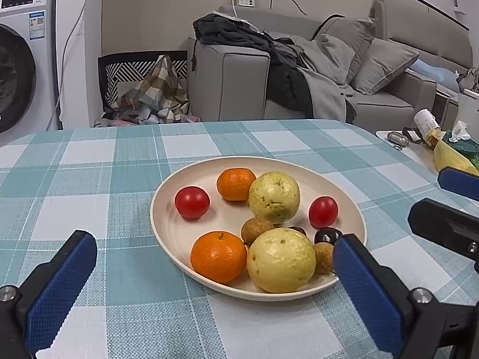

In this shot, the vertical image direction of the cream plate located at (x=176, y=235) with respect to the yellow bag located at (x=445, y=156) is down.
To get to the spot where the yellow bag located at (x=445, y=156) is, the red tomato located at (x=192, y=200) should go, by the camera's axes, 597 mm right, 29 mm up and 284 mm forward.
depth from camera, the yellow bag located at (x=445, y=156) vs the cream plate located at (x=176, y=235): farther
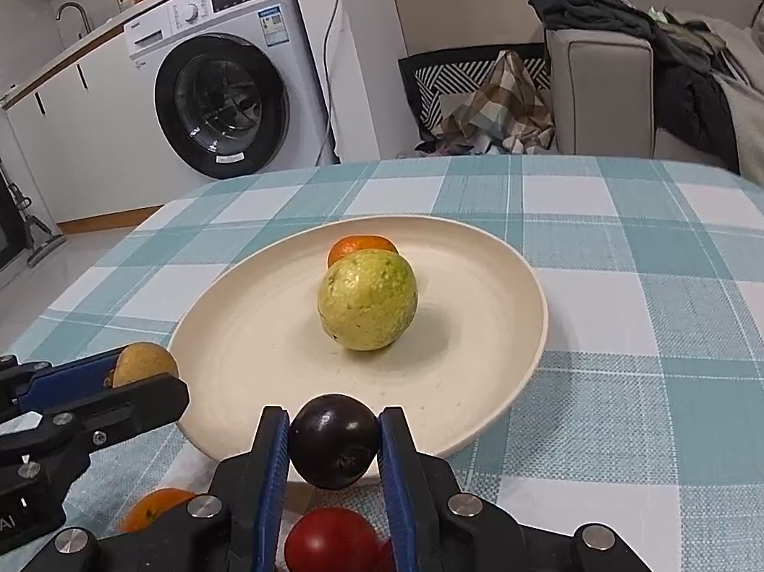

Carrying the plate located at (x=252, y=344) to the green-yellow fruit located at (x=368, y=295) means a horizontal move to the right in the frame.
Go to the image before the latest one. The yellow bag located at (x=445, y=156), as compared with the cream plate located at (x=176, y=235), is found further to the right in the image.
